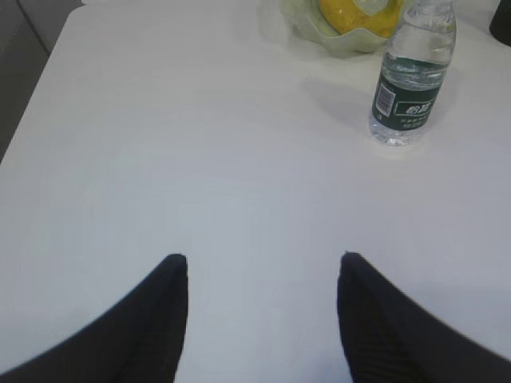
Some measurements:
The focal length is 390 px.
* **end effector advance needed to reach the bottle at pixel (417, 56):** 260 millimeters
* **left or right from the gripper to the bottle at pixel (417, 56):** Right
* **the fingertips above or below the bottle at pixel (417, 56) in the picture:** Below
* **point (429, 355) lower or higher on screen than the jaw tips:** Lower
